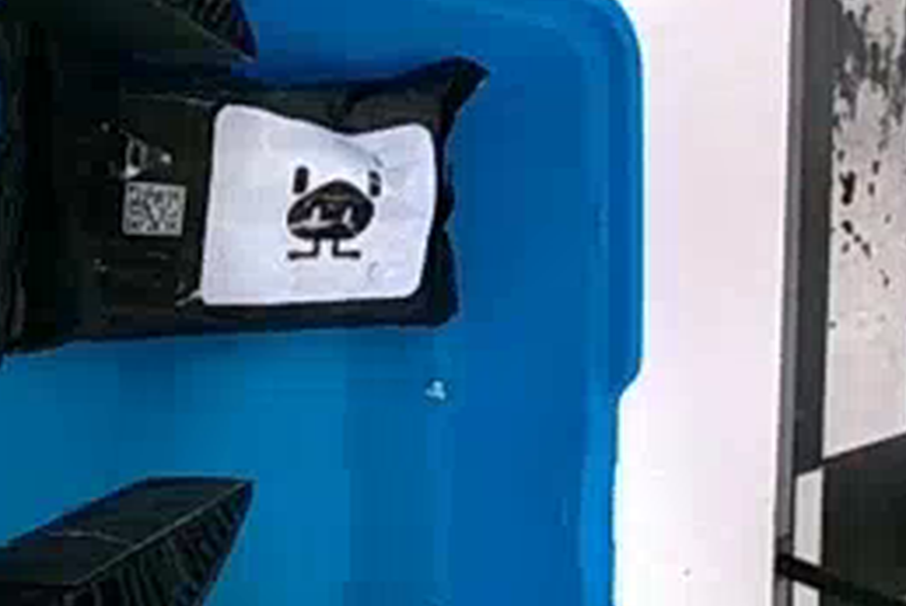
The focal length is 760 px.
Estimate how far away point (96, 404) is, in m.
0.210
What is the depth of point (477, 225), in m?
0.260
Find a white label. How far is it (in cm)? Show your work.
Location: (320, 215)
Edge pixels: (211, 203), (431, 223)
Span in the image = √((431 − 211)² + (223 − 203)²) = 221 px
Physical span ≈ 6.2 cm
Distance from the camera = focal length × physical span ÷ span in the image = 760 × 6.2 ÷ 221 = 21.3 cm
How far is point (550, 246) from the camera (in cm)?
24.1
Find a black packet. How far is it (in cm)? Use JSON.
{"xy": [145, 239], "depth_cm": 18.7}
